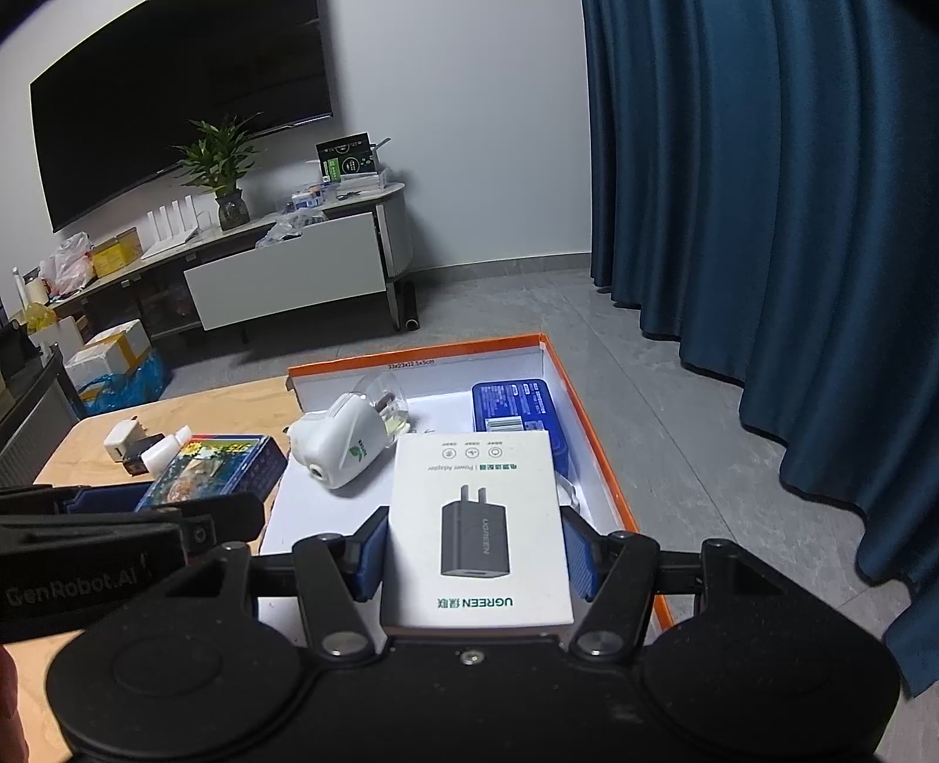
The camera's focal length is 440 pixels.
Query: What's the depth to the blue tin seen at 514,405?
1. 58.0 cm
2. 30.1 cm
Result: 2
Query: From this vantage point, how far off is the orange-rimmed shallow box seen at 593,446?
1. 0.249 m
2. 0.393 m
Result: 1
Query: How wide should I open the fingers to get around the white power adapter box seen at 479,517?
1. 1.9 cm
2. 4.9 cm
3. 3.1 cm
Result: 2
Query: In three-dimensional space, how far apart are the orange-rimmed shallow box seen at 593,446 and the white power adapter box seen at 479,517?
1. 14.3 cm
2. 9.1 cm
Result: 1
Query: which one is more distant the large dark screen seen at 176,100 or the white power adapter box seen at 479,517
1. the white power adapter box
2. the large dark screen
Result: 2
